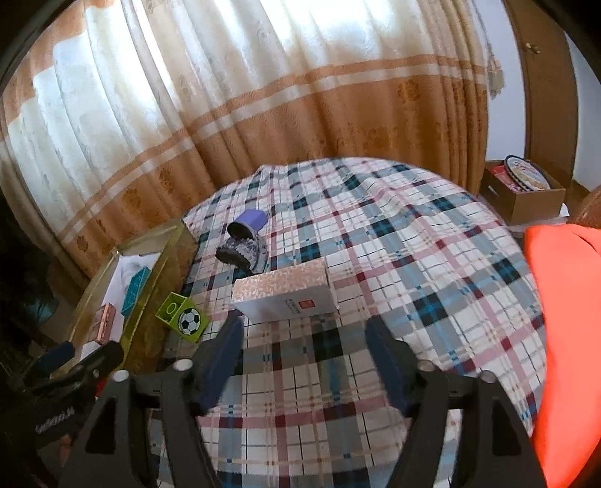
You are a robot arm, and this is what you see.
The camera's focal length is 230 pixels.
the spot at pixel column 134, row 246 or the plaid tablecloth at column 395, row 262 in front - the plaid tablecloth at column 395, row 262
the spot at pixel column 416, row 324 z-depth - 148 mm
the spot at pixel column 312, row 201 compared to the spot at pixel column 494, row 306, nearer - the spot at pixel column 494, row 306
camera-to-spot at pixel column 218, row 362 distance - 77 mm
